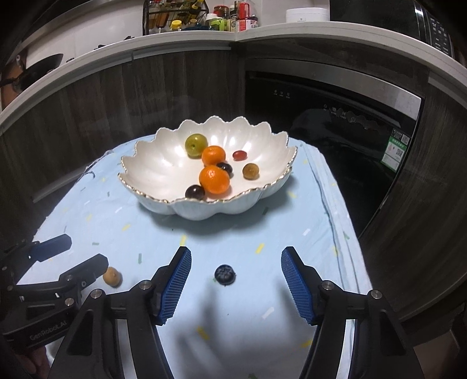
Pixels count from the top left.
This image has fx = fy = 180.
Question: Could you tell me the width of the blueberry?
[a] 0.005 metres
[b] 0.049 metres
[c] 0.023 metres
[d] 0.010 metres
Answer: c

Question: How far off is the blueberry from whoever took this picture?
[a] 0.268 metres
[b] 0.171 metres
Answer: b

